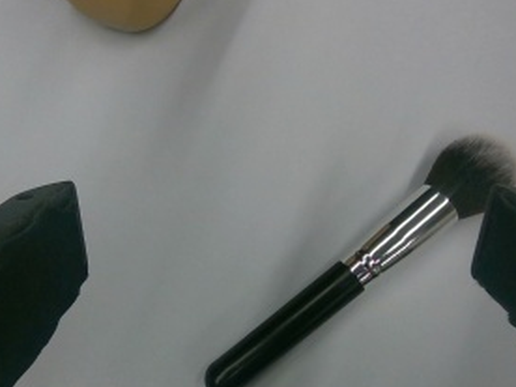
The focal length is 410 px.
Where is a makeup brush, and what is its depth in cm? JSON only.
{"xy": [473, 163], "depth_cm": 16.9}
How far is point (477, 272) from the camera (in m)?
0.09
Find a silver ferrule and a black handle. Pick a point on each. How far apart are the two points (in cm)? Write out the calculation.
Silver ferrule: pixel (425, 214), depth ≈ 17.2 cm
Black handle: pixel (337, 286), depth ≈ 17.5 cm
Gap in the image plane ≈ 4.8 cm
Depth gap = 17.5 − 17.2 = 0.3 cm
Distance = √(gap in the image plane² + depth gap²) = √(4.8² + 0.3²) = 4.8 cm
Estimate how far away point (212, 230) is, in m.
0.20
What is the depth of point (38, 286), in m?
0.07
